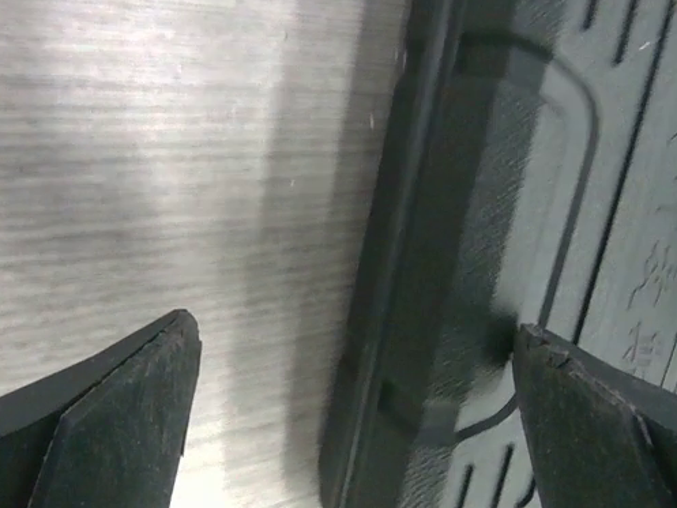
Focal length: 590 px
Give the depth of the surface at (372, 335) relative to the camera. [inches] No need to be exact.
7 inches
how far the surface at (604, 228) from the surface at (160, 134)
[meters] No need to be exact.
0.12 meters
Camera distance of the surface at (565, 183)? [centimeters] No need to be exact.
14 centimeters
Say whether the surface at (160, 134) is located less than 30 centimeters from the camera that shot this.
Yes
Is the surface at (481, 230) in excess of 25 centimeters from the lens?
No
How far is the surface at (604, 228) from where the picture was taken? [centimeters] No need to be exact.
15 centimeters
